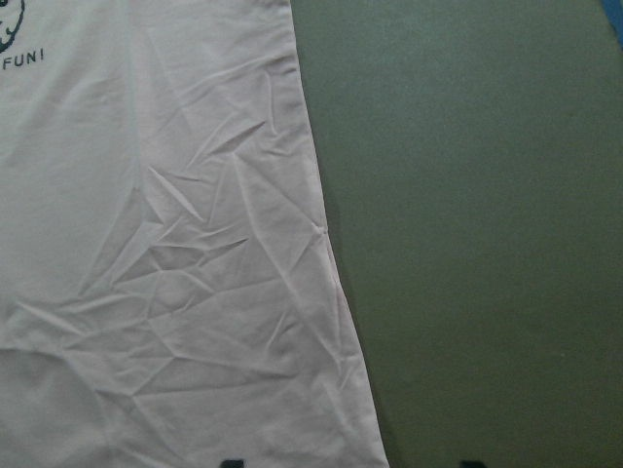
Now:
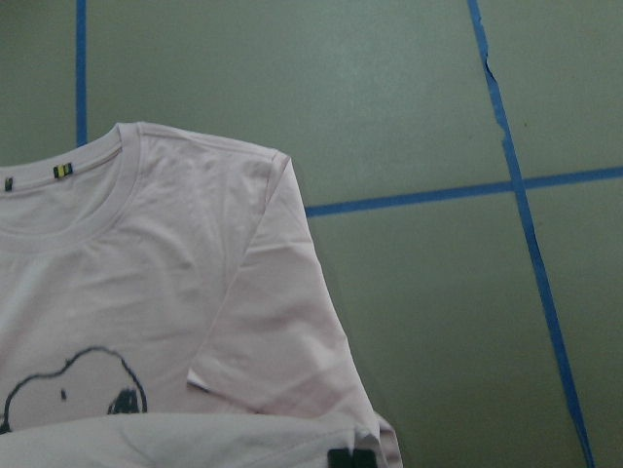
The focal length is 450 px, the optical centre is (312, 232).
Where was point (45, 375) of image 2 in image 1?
out of view
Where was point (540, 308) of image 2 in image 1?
out of view
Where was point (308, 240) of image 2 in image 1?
out of view
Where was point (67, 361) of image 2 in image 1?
out of view
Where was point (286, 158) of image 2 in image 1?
out of view
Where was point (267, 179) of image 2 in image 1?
out of view
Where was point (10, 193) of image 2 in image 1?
out of view
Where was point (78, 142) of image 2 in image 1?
out of view
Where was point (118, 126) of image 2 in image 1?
out of view
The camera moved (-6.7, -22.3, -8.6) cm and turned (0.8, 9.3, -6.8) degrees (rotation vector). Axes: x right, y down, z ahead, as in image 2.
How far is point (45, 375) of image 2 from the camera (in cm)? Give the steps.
Match in image 1: out of view, so can't triangulate
Depth by eye ≈ 36.6 cm
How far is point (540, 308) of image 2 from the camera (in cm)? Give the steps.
Match in image 1: out of view, so can't triangulate
Depth by eye ≈ 38.0 cm
